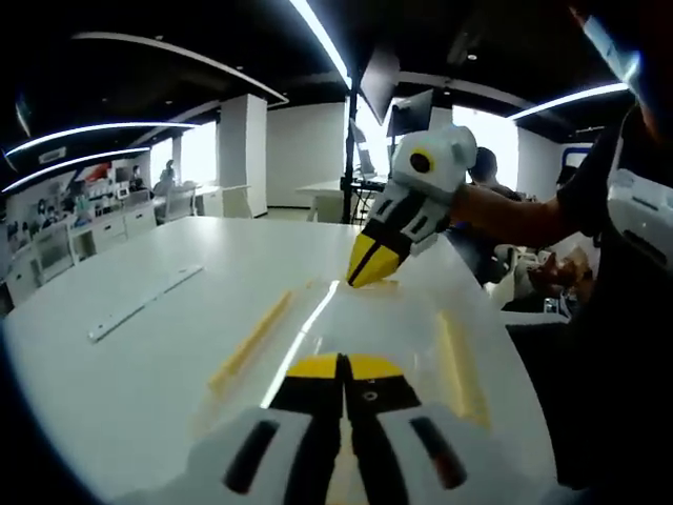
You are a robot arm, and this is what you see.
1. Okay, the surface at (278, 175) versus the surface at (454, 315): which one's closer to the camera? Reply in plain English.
The surface at (454, 315), I think.
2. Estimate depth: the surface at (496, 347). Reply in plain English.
Close to 0.22 m.
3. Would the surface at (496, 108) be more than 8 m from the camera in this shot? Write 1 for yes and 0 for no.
0
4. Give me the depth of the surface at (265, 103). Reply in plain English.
3.94 m or so.
